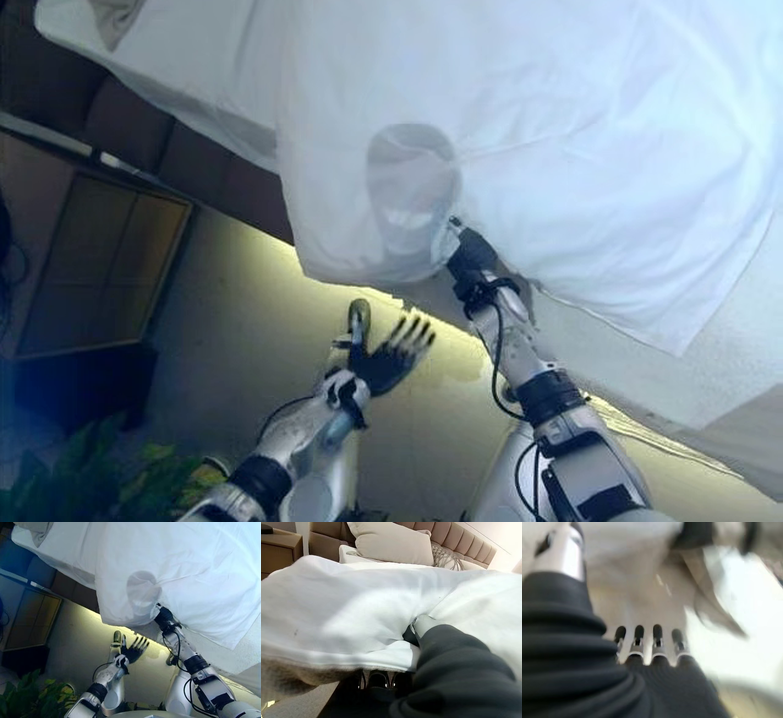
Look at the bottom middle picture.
Q: Guess how far pixel (268, 571) is from the lens. Tell me briefly.
A: I'd say 0.69 m.
Q: Please compute the straight-line distance between pixel (268, 571) and pixel (501, 568). Tell me briefly.
A: The distance is about 2.81 m.
Q: Give me the range from the camera to pixel (501, 568). Tell me briefly.
A: Somewhere near 2.00 m.
